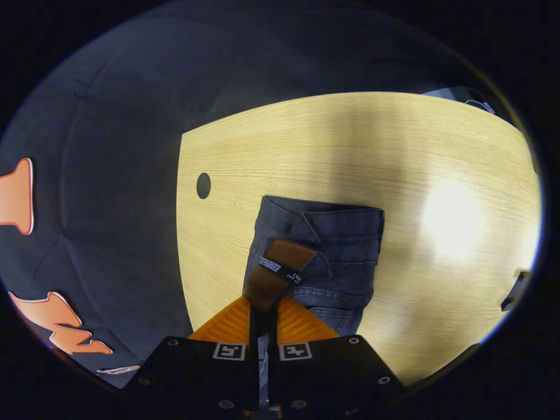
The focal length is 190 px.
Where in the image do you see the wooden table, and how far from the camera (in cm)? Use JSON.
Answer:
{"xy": [352, 146], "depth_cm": 18.6}

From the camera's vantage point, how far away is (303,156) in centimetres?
22.5

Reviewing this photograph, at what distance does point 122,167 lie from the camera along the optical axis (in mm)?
291

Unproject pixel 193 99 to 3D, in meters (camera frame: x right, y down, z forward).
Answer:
(-0.216, -0.338, 0.377)

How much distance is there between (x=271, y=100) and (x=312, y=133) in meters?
0.461

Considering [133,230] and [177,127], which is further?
[177,127]

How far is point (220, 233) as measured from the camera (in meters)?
0.337

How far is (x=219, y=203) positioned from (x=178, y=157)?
230 millimetres

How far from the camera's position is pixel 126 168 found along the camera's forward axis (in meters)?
0.300

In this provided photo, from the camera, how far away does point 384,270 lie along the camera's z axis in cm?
17.2

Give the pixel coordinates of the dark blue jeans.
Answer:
[335,245]

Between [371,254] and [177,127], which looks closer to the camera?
[371,254]

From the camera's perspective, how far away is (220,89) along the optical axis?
1.346 ft

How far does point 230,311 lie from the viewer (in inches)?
3.96

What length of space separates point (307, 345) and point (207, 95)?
1.912 feet

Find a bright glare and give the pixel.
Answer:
(451, 221)

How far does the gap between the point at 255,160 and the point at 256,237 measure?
0.425 ft

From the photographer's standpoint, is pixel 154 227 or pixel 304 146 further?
pixel 154 227

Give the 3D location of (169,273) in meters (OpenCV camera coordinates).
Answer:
(-0.319, 0.213, 0.448)

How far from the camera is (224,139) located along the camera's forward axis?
31.5 cm
